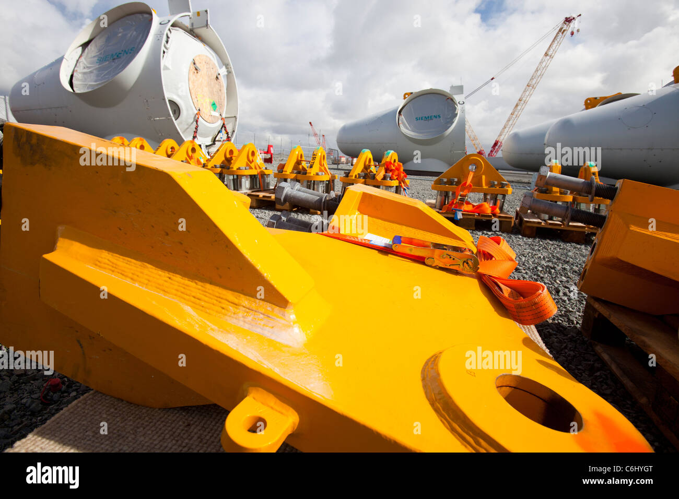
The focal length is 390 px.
Work out how far the orange webbing strap at x=513, y=290 is from the circular hole in yellow steel at x=538, y=402. (Unit: mm)

422 millimetres

How much distance separates the camera from the large steel bolt at x=561, y=211 (mm)?

1993 millimetres

Need the closer of the orange ratchet strap at x=483, y=264 and the circular hole in yellow steel at x=538, y=402 to the camera.

the circular hole in yellow steel

